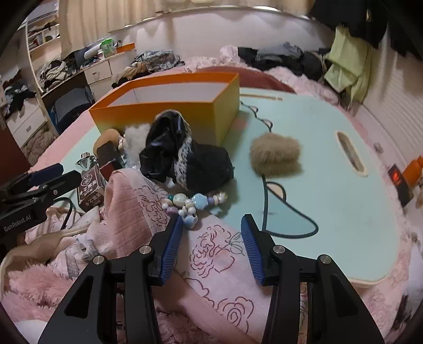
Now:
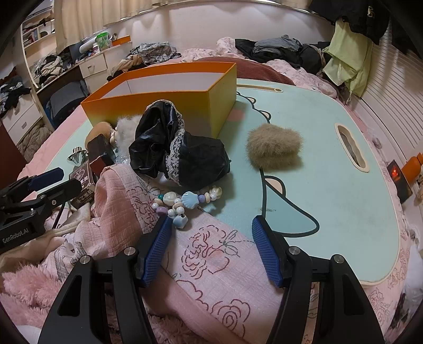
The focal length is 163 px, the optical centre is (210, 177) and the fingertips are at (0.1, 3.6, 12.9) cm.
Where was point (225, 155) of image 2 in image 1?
[229, 163]
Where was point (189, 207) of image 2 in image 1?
[199, 208]
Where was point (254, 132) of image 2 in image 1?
[256, 141]
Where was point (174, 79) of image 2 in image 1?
[179, 88]
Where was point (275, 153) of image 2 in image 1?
[276, 161]
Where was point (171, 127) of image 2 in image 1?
[179, 136]
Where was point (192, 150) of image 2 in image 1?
[198, 157]
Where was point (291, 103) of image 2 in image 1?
[292, 111]
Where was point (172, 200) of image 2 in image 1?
[182, 201]
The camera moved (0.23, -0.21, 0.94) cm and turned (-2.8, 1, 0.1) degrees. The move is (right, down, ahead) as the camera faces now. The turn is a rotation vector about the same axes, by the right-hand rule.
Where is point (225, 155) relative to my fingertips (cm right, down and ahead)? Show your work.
Same point in image 1: (229, 163)
Lens distortion: small
With the camera's turn undone = (229, 163) rotated by (2.8, -1, -0.1) degrees = (226, 155)
Disparity in x = 226 − 225 = 1 px, too small to triangulate
Estimated depth ≈ 13.7 cm
Right of the camera = (x − centre x) × depth / focal length = (225 − 210) × 13.7 / 163 = 1.3 cm
Down from the camera = (y − centre y) × depth / focal length = (155 − 177) × 13.7 / 163 = -1.8 cm
From the fingertips = (right, down, depth) − fingertips = (1.3, -1.8, 13.7) − (0.1, 3.6, 12.9) = (1.2, -5.4, 0.8) cm
Would the fingertips close on that exact spot? no
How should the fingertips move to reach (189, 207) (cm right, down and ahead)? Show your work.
Same point in image 1: (199, 208)
Lens distortion: small
With the camera's turn undone = (199, 208) rotated by (2.8, -1, -0.1) degrees = (196, 200)
Disparity in x = 196 − 189 = 7 px, too small to triangulate
Estimated depth ≈ 11.8 cm
Right of the camera = (x − centre x) × depth / focal length = (189 − 210) × 11.8 / 163 = -1.5 cm
Down from the camera = (y − centre y) × depth / focal length = (207 − 177) × 11.8 / 163 = 2.2 cm
From the fingertips = (right, down, depth) − fingertips = (-1.5, 2.2, 11.8) − (0.1, 3.6, 12.9) = (-1.6, -1.4, -1.1) cm
Would the fingertips close on that exact spot? maybe
